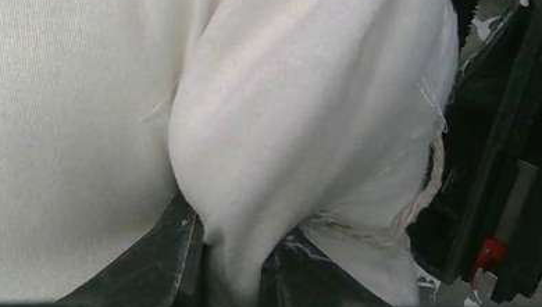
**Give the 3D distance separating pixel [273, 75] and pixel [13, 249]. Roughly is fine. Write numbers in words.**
Six centimetres

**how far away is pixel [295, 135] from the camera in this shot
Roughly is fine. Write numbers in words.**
Ten centimetres

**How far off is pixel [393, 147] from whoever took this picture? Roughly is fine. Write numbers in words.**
Twelve centimetres

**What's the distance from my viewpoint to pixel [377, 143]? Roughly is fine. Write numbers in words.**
Eleven centimetres

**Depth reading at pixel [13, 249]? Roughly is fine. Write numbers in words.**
Twelve centimetres

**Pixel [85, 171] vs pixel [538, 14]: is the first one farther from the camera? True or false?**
False

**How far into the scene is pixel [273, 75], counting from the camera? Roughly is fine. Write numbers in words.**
Nine centimetres

